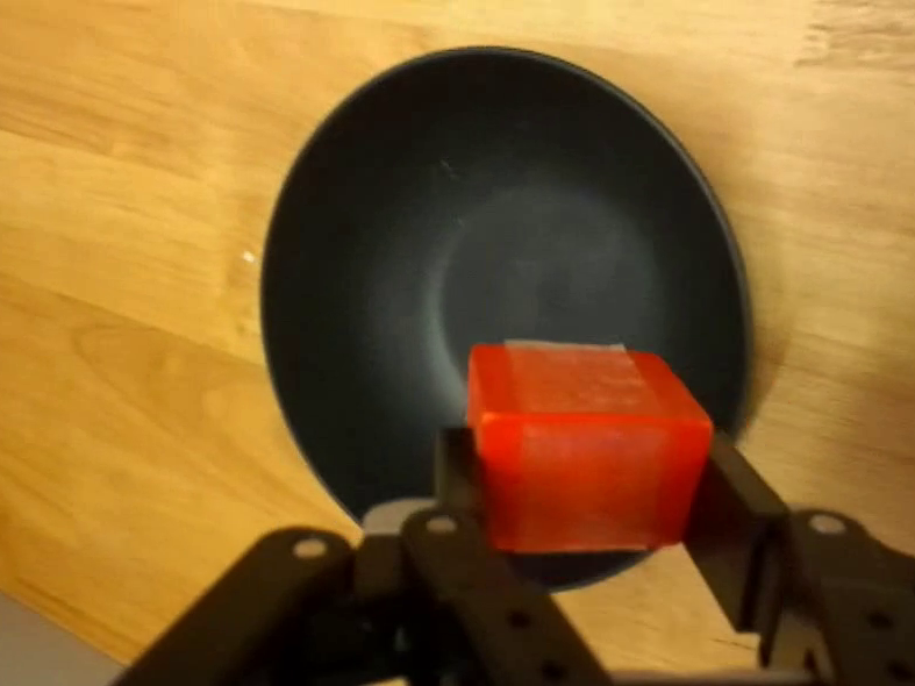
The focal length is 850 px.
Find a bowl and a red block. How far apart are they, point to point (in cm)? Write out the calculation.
Bowl: pixel (528, 256), depth ≈ 30.9 cm
Red block: pixel (592, 470), depth ≈ 15.3 cm
Gap in the image plane ≈ 6.9 cm
Depth gap = 30.9 − 15.3 = 15.6 cm
Straight-line distance = √(gap in the image plane² + depth gap²) = √(6.9² + 15.6²) = 17.1 cm
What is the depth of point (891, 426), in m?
0.270
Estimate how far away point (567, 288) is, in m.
0.305
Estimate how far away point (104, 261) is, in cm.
43.9
